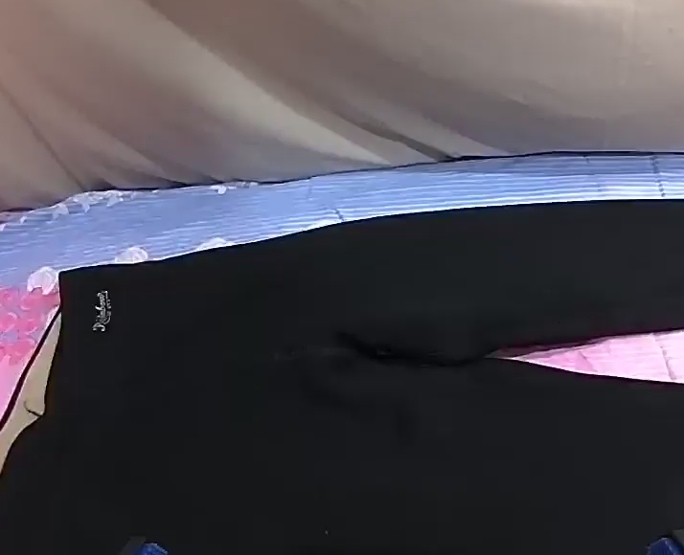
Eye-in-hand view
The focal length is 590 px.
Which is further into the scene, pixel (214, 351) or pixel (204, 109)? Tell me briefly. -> Pixel (204, 109) is the farther one.
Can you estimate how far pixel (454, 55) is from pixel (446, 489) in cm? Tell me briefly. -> Estimated: 32.5cm.
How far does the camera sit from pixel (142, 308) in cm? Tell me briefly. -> About 48.6cm from the camera.
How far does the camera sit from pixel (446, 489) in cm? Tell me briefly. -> It's about 33.5cm away.
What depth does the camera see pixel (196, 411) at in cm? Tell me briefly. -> 39.6cm or so.
